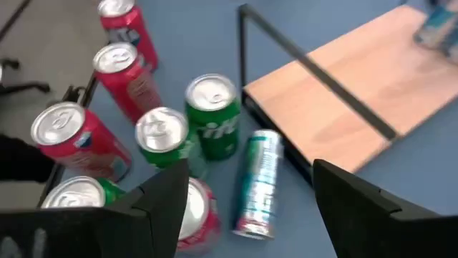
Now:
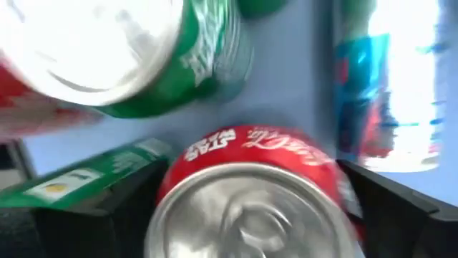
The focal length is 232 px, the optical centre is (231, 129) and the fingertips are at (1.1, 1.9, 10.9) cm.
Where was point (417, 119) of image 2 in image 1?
[262, 209]
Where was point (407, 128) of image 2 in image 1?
[258, 212]
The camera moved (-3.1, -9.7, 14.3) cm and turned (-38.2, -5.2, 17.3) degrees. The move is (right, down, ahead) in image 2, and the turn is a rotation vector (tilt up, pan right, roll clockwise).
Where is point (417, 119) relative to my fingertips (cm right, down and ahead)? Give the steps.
Same point in image 1: (262, 209)
Lens distortion: small
Corrected for the turn = (262, 209) rotated by (38.2, 5.2, -17.3) degrees = (284, 33)
Disparity in x = 284 - 417 = -133 px
Pixels from centre = 284 - 231 = 53 px
Depth = (focal length × move right - pixels from centre × move ahead) / disparity = (232 × (-3.1) - 53 × 14.3) / (-133) = (-719.2 - 757.9) / (-133) = -1477.1 / (-133) = 11.1 cm
Right of the camera = (x - centre x) × depth / focal length = (417 - 231) × 11.1 / 232 = 8.9 cm
Down from the camera = (y - centre y) × depth / focal length = (119 - 129) × 11.1 / 232 = -0.5 cm
Offset = (right, down, depth) - fingertips = (8.9, -0.5, 11.1) - (1.1, 1.9, 10.9) = (7.8, -2.4, 0.2) cm
Between the fingers? no
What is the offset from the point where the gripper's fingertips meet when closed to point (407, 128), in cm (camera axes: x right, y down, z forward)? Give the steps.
Same point in image 1: (258, 212)
Lens distortion: small
Corrected for the turn = (258, 212) rotated by (38.2, 5.2, -17.3) degrees = (280, 38)
Disparity in x = 280 - 407 = -127 px
Pixels from centre = 280 - 231 = 49 px
Depth = (focal length × move right - pixels from centre × move ahead) / disparity = (232 × (-3.1) - 49 × 14.3) / (-127) = (-719.2 - 700.7) / (-127) = -1419.9 / (-127) = 11.2 cm
Right of the camera = (x - centre x) × depth / focal length = (407 - 231) × 11.2 / 232 = 8.5 cm
Down from the camera = (y - centre y) × depth / focal length = (128 - 129) × 11.2 / 232 = 0.0 cm
Offset = (right, down, depth) - fingertips = (8.5, 0.0, 11.2) - (1.1, 1.9, 10.9) = (7.4, -1.9, 0.3) cm
Between the fingers? no
